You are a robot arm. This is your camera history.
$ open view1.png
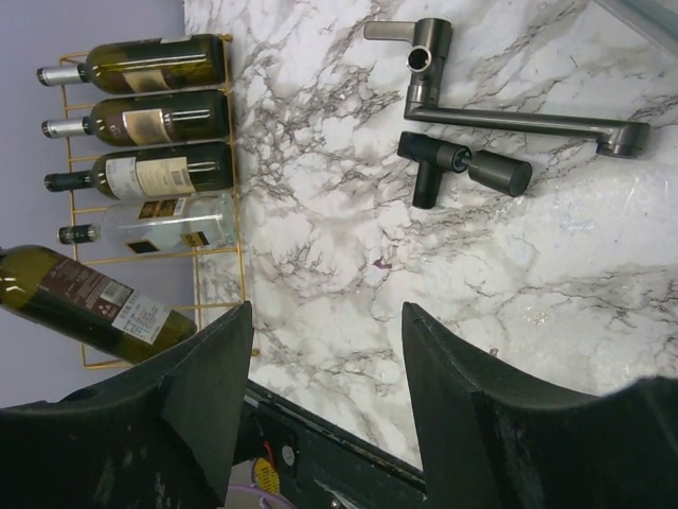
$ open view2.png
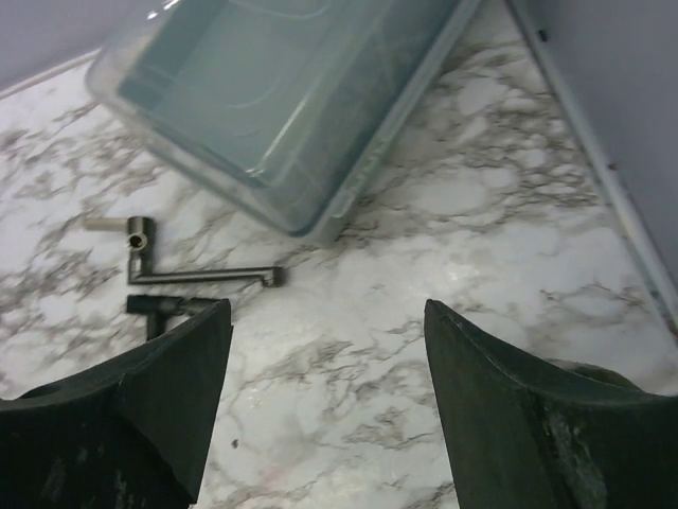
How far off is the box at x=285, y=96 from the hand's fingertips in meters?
0.185 m
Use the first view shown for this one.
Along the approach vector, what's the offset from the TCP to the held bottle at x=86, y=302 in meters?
0.153 m
